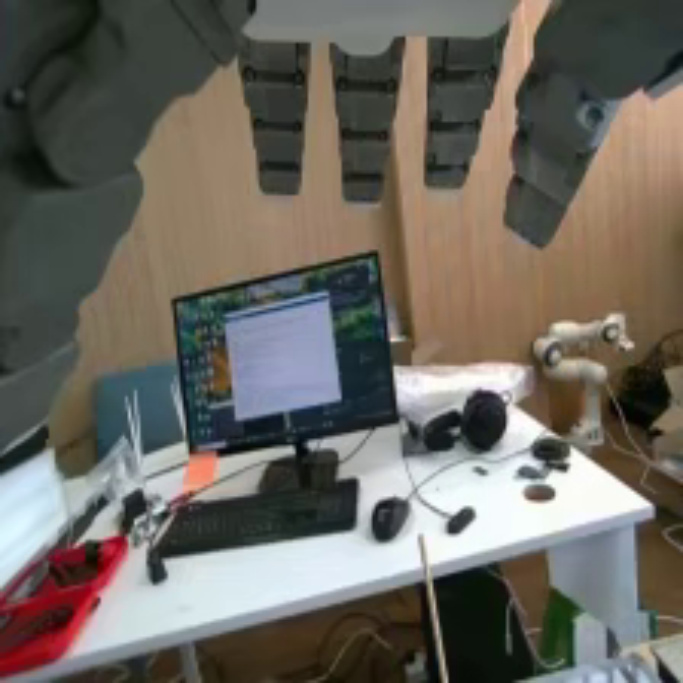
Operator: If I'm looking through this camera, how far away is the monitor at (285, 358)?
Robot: Depth: 1060mm.
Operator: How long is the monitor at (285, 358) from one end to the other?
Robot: 535mm, roughly.
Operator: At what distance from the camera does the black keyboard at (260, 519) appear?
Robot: I'd say 909mm.
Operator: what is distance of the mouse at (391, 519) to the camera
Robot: 791mm or so.
